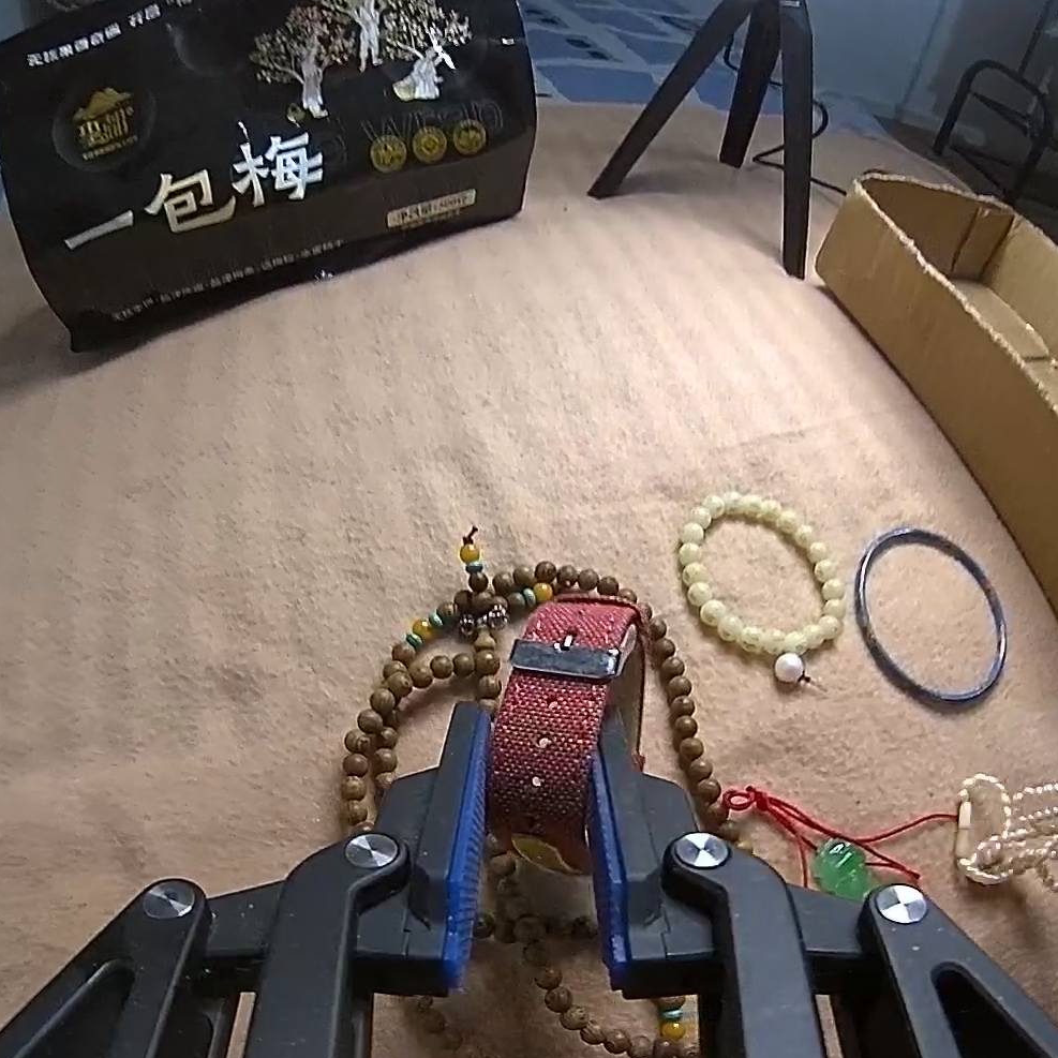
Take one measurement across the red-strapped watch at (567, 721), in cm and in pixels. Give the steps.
Real size: about 5.3 cm
Edge pixels: (533, 861), (599, 596)
Size in the image = sqrt((599 - 533)^2 + (861 - 596)^2) = 273 px
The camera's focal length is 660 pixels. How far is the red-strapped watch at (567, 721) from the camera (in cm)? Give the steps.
Depth = focal length * real size / size in the image = 660 * 5.3 / 273 = 12.8 cm
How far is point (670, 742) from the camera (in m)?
0.18
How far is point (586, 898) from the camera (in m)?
0.15
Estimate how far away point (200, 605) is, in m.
0.19
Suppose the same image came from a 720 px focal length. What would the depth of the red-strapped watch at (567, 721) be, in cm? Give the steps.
Depth = focal length * real size / size in the image = 720 * 5.3 / 273 = 14.0 cm
